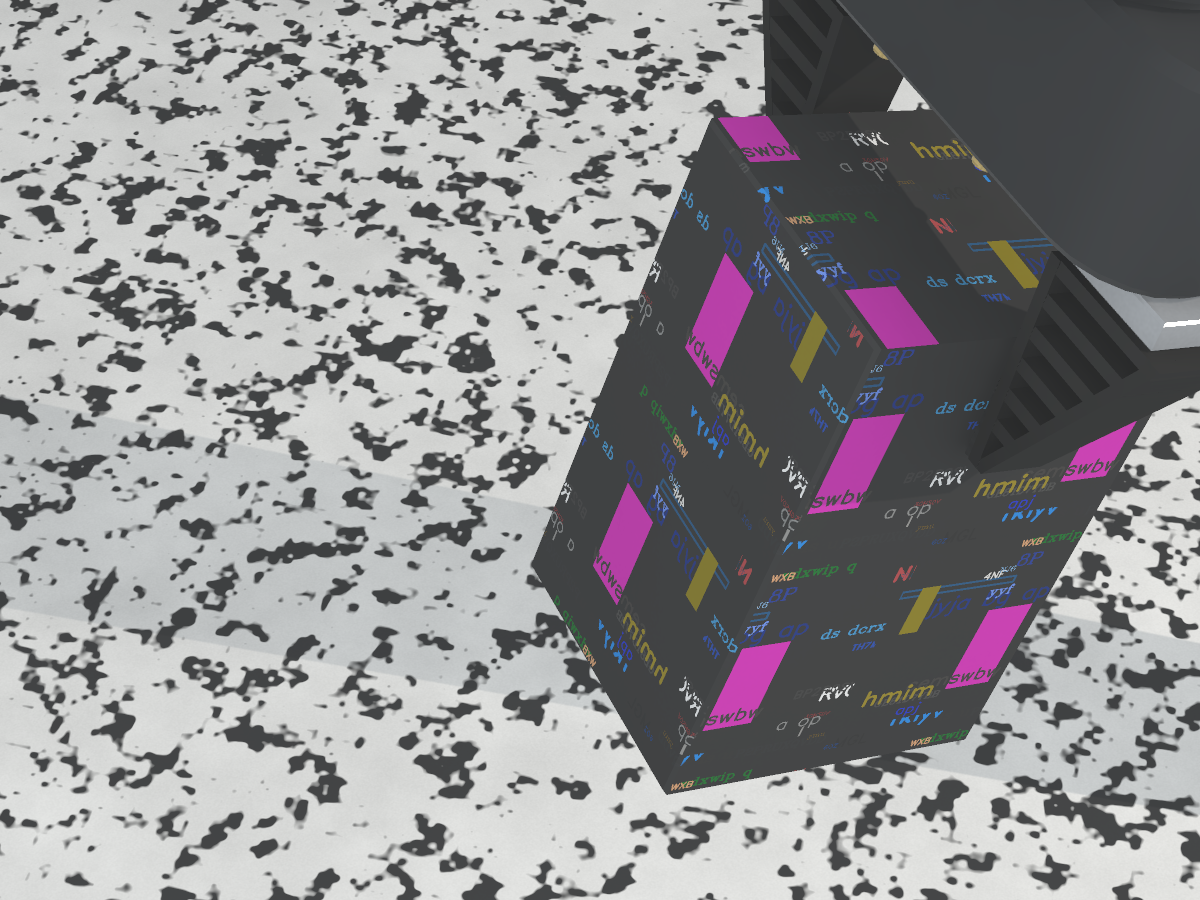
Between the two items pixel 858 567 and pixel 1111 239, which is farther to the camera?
pixel 858 567

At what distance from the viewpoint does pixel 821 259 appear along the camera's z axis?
49.0cm

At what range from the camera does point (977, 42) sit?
474mm

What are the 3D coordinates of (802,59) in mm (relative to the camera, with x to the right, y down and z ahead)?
(39, -75, 535)

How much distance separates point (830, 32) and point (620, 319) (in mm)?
581

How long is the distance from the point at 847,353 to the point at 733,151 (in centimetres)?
4.9

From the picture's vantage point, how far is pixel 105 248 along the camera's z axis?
113.3 centimetres

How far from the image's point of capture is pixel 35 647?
971 mm

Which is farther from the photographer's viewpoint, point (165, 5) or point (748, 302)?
point (165, 5)

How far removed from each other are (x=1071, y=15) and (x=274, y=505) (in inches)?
24.05

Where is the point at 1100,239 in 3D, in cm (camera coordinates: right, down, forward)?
(8.2, -3.4, 45.6)

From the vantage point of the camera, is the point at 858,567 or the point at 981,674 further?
the point at 981,674

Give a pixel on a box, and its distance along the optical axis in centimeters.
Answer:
(815, 458), 49.4 centimeters

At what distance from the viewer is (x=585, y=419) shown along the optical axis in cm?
106.1

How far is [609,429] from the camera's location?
55.3 cm

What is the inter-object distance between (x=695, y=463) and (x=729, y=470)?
0.038ft

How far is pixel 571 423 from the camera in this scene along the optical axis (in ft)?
3.476

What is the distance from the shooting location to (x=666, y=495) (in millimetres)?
538
